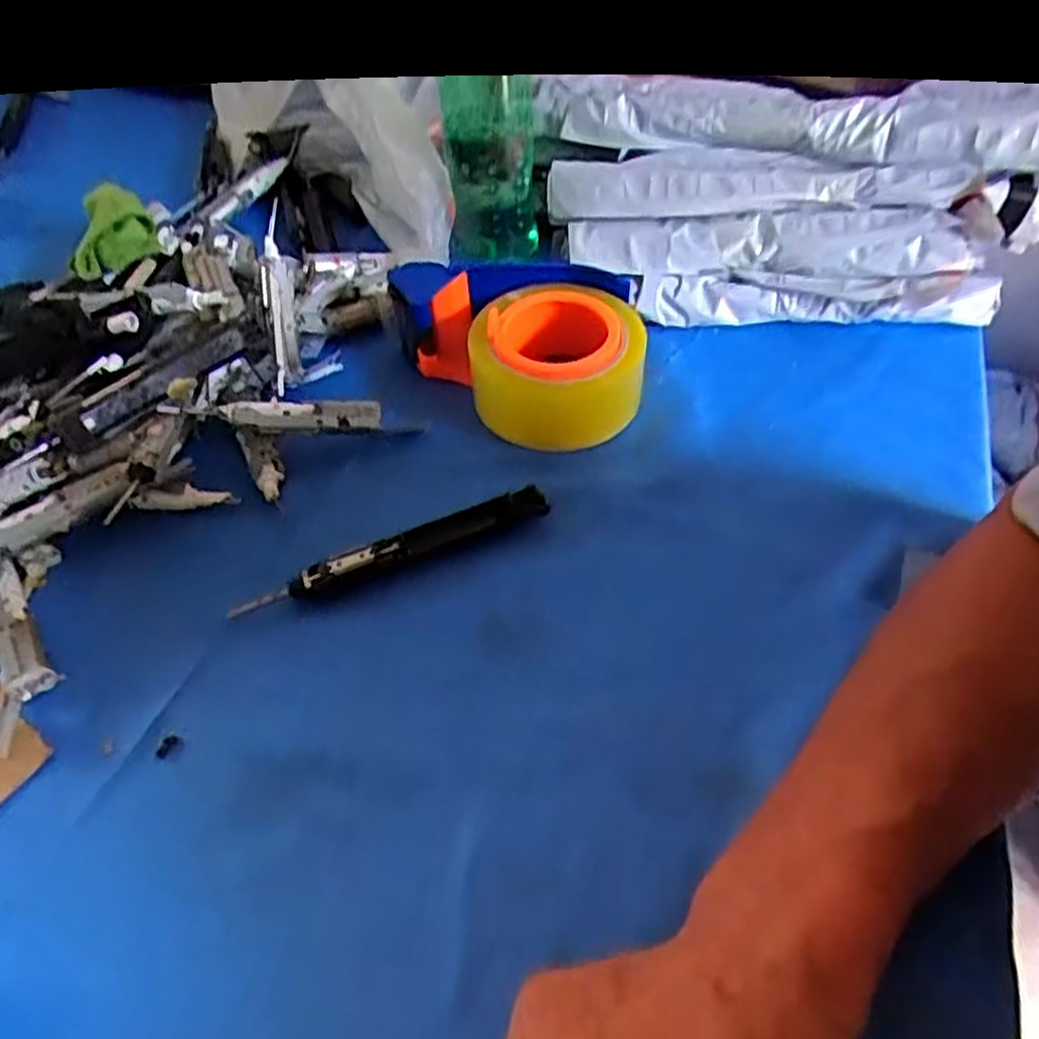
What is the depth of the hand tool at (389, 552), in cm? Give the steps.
Edge pixels: (227, 617), (544, 496)
Real span parallel to the image plane ≈ 17.7 cm
Span in pixels = √((544 - 227)² + (617 - 496)²) = 339 px
Focal length ≈ 780 px
Depth = focal length · real span / span in pixels = 780 · 17.7 / 339 = 40.7 cm
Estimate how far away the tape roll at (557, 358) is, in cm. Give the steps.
Edge pixels: (469, 365), (645, 365)
Real span parallel to the image plane ≈ 10.7 cm
Span in pixels = 645 - 469 = 176 px
Depth = focal length · real span / span in pixels = 780 · 10.7 / 176 = 47.4 cm
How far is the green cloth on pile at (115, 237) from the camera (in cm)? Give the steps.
Edge pixels: (114, 183), (114, 276)
Real span parallel to the image plane ≈ 6.8 cm
Span in pixels = 276 - 183 = 93 px
Depth = focal length · real span / span in pixels = 780 · 6.8 / 93 = 57.0 cm
